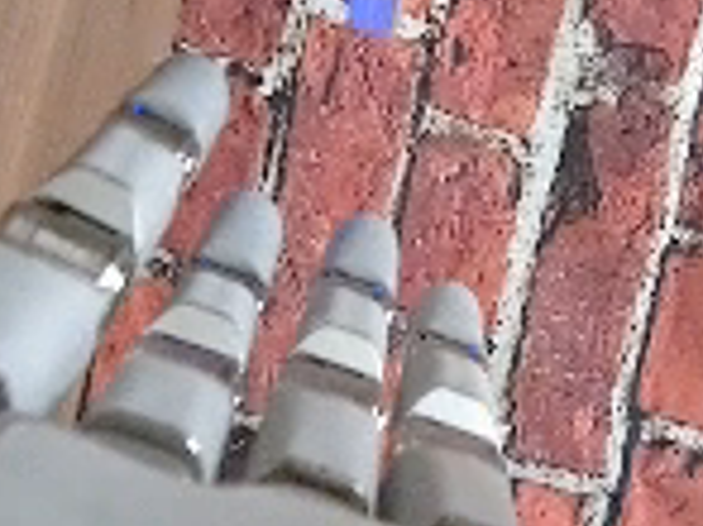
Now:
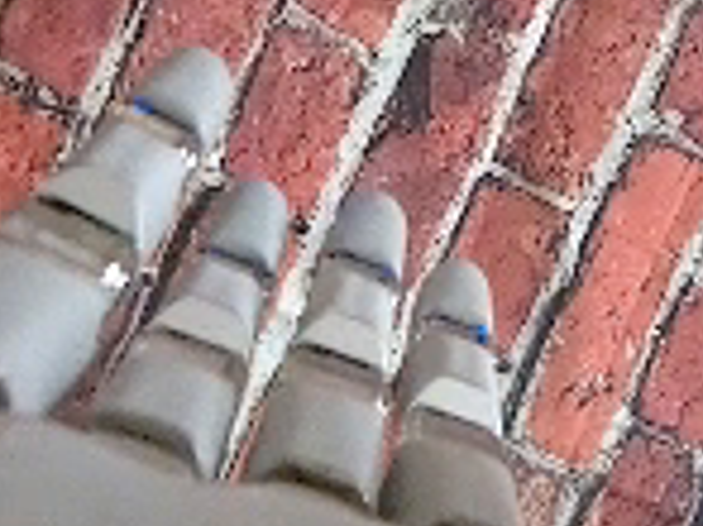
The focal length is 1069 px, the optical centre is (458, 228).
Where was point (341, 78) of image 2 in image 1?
[497, 176]
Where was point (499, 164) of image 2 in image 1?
[685, 228]
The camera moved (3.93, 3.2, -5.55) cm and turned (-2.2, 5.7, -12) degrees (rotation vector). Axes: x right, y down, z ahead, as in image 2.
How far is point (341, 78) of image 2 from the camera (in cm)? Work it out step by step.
Match in image 1: (497, 176)
Lens distortion: small, but non-square pixels can throw off triangulation
Depth ≈ 60.6 cm
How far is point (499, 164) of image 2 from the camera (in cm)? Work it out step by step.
Match in image 1: (685, 228)
Lens distortion: small
Without the rotation = (685, 228) rotated by (2.2, -5.7, 12) degrees = (576, 223)
Shift in x = 576 - 499 = 77 px
Pixels from centre = 576 - 458 = 118 px
Depth = (focal length × move right - pixels from centre × move ahead) / shift = (1069 × 3.93 - 118 × (-5.55)) / 77 = (4201.17 - (-654.9)) / 77 = 4856.07 / 77 = 63.1 cm
